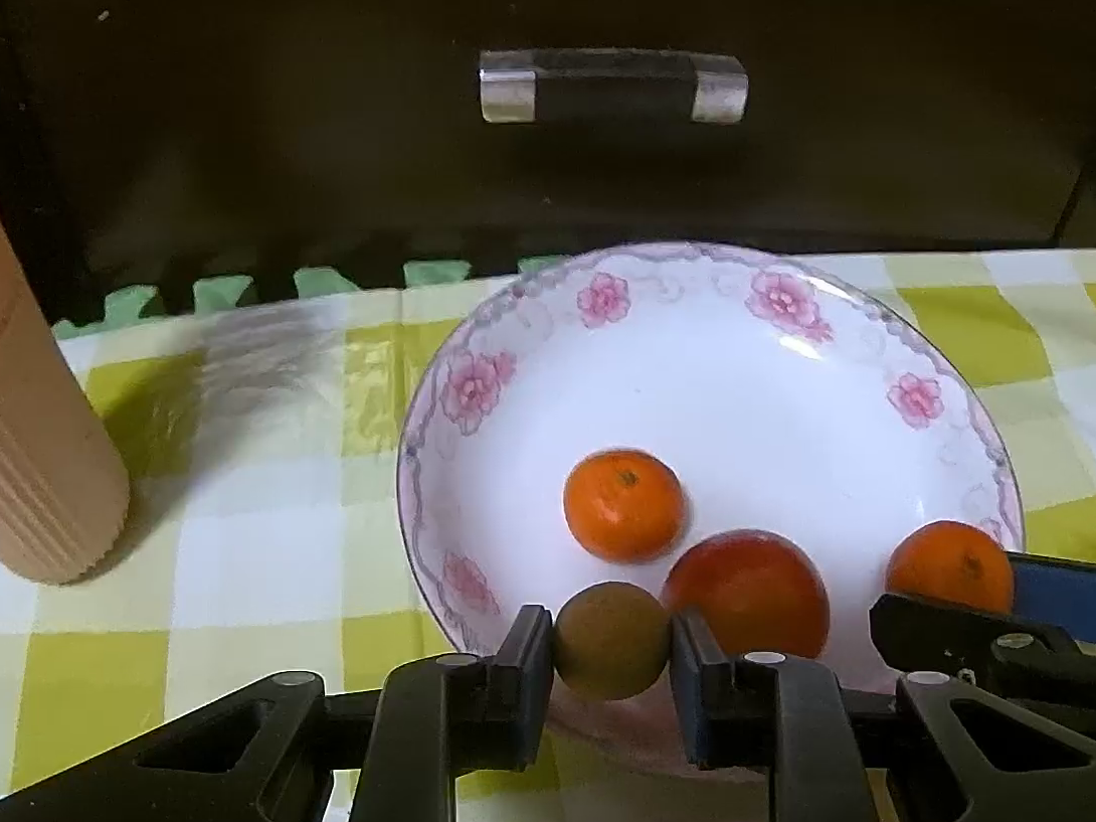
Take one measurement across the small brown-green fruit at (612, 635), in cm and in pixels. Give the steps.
Real size ≈ 2.5 cm
Edges: (610, 701), (614, 581)
Apparent size = √((614 - 610)² + (701 - 581)²) = 120 px
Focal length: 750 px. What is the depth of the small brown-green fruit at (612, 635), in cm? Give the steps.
Depth = focal length × real size / apparent size = 750 × 2.5 / 120 = 15.6 cm
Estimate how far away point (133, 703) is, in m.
0.178
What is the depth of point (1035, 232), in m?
0.319
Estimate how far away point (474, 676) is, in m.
0.109
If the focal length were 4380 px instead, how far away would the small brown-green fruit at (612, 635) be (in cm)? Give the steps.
Depth = focal length × real size / apparent size = 4380 × 2.5 / 120 = 91.2 cm
